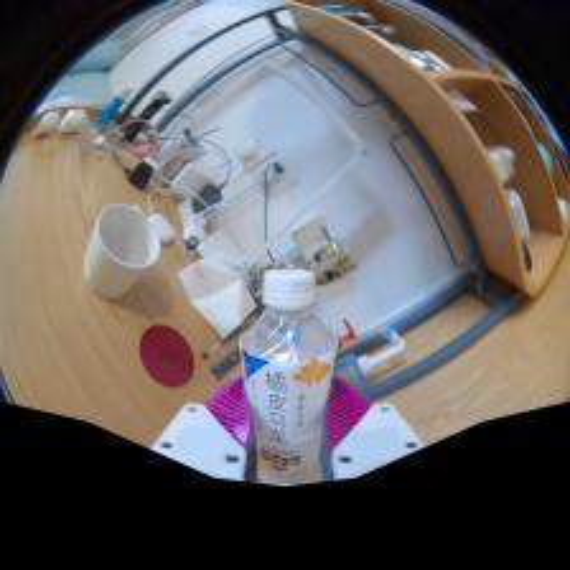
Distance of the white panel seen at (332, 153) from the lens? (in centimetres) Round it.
44 cm.
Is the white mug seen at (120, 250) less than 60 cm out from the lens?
Yes.
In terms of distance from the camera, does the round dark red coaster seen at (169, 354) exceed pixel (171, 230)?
No.
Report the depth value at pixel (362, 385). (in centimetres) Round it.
40 cm.
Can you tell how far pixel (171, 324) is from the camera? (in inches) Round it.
11 in.
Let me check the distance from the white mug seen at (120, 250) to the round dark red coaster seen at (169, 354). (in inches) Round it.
6 in.
